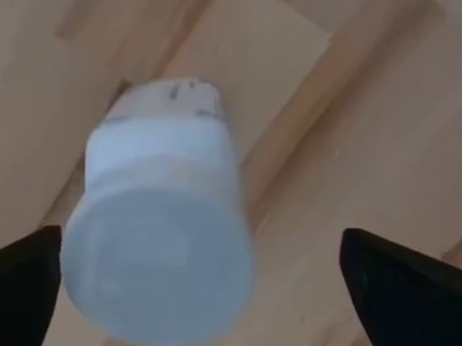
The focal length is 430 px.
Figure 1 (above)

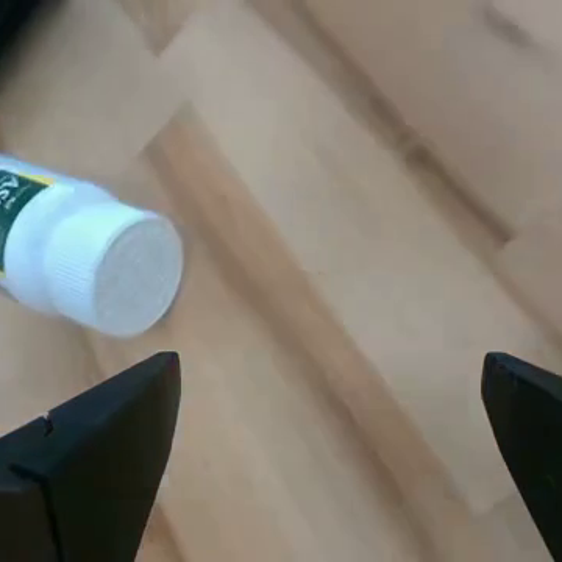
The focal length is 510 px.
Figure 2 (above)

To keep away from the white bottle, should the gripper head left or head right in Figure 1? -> Right
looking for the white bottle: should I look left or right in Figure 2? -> Left
